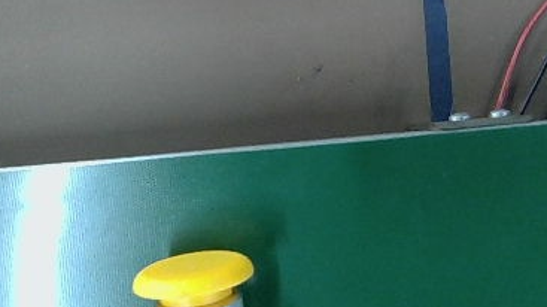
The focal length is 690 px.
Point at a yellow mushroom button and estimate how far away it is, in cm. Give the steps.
Location: (188, 280)
Endpoints: (133, 288), (252, 272)
Apparent span = √((252 − 133)² + (288 − 272)²) = 120 px
True span ≈ 4.0 cm
Depth = focal length × true span / apparent span = 690 × 4.0 / 120 = 23.0 cm
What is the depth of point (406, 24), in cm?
31.7
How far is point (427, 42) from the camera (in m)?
0.317
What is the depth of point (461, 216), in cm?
24.5
